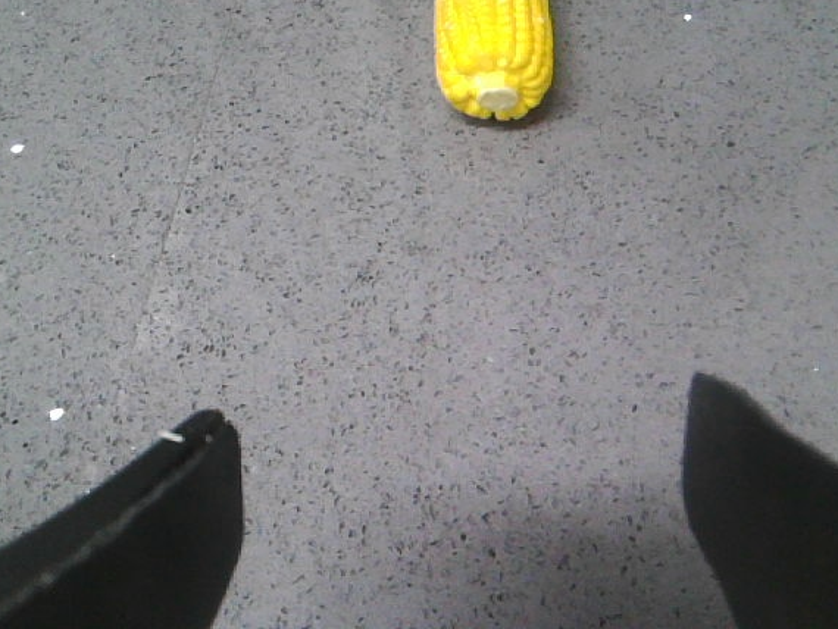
Question: How much further along its pointing direction must the tool tip go to reach the level of the corn @ [491, 0]?
[A] 9 inches [B] 15 inches
Answer: A

Question: Left of the end effector or right of it, where's the corn @ [491, 0]?
[A] right [B] left
Answer: A

